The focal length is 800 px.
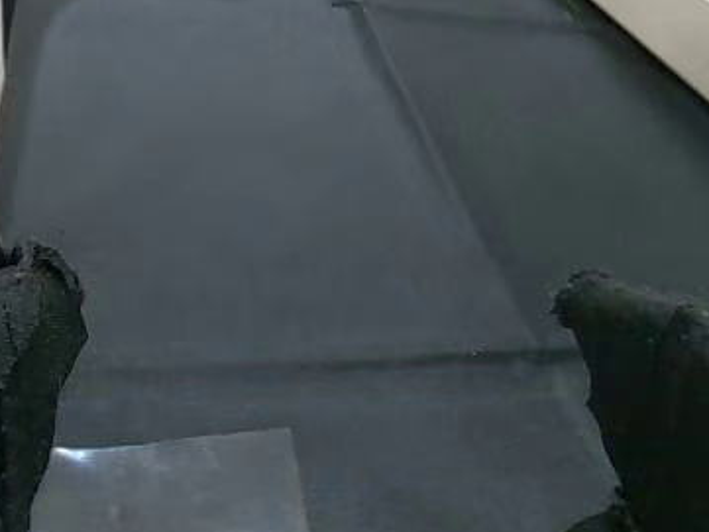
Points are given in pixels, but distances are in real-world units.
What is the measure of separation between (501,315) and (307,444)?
75mm

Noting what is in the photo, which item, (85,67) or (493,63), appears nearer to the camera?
(85,67)

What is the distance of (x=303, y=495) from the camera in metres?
0.180

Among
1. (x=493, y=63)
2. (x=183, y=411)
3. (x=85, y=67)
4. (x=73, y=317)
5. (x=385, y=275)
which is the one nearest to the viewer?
(x=73, y=317)

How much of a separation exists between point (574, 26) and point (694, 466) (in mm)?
359

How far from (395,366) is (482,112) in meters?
0.142

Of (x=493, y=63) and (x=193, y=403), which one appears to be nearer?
(x=193, y=403)

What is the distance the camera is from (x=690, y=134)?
347 mm

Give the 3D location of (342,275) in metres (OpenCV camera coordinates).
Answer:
(-0.004, 0.003, 0.233)

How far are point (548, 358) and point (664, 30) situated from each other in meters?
0.235

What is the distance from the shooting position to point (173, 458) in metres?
0.179

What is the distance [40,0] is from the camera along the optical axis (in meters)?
0.316

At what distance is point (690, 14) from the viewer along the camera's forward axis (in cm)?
37.6

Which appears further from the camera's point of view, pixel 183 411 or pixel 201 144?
pixel 201 144

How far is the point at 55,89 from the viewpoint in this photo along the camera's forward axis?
271mm

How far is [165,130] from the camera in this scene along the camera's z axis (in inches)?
10.45

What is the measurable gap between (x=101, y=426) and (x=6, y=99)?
144 millimetres

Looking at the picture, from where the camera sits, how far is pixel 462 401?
8.23 inches

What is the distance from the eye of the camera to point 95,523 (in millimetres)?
164

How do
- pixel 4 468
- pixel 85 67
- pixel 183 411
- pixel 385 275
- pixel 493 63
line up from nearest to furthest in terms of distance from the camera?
pixel 4 468
pixel 183 411
pixel 385 275
pixel 85 67
pixel 493 63

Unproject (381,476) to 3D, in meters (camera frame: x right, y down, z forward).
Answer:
(0.006, 0.047, 0.188)

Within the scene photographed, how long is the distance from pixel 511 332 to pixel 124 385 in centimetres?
10.7

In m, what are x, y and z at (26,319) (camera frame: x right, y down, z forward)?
(-0.035, 0.006, 0.083)
